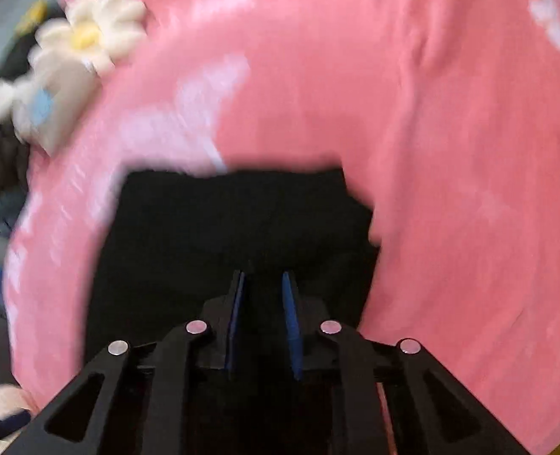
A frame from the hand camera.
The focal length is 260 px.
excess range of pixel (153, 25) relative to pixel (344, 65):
36 centimeters
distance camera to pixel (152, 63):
41 centimeters
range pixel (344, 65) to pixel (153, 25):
78 centimeters
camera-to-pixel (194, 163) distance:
23 centimeters
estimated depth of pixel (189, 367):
6 centimeters
